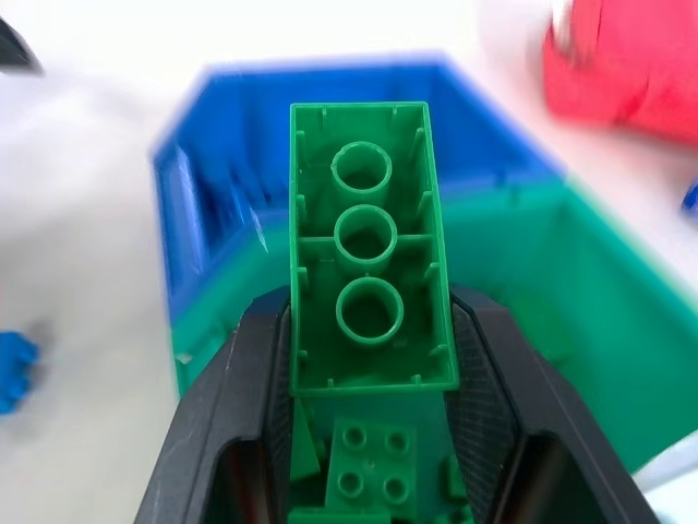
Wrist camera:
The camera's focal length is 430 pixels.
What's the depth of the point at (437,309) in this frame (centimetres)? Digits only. 8.1
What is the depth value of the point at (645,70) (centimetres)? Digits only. 34.7
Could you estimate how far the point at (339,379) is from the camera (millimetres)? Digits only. 82
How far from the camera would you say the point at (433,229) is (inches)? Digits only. 3.4
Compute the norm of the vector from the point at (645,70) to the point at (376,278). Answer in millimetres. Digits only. 390
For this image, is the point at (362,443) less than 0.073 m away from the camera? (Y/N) N
